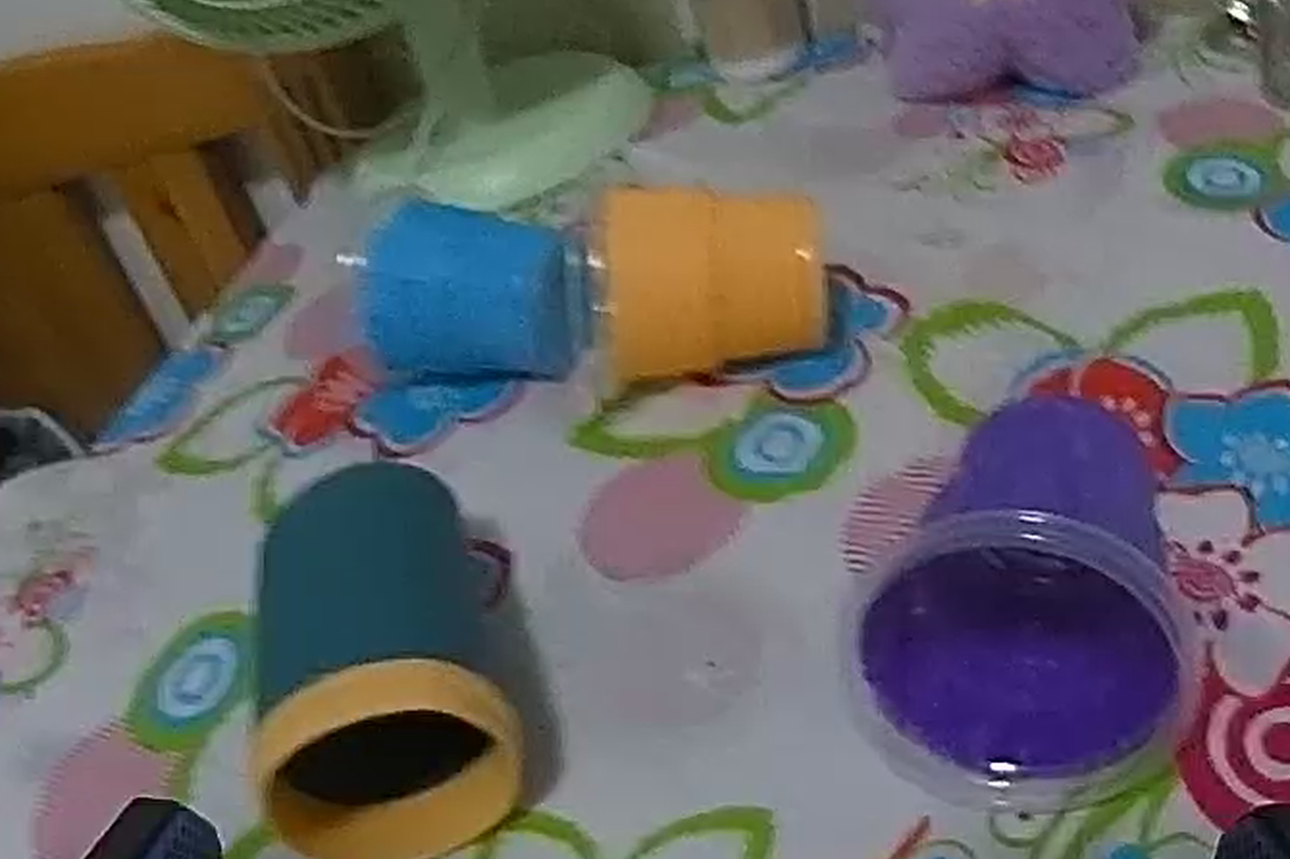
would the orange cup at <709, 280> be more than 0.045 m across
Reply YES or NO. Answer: YES.
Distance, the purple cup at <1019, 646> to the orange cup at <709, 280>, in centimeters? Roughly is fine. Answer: 16 cm.
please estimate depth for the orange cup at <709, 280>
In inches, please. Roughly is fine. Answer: 15 in.
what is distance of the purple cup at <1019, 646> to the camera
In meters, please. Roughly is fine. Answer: 0.27 m.
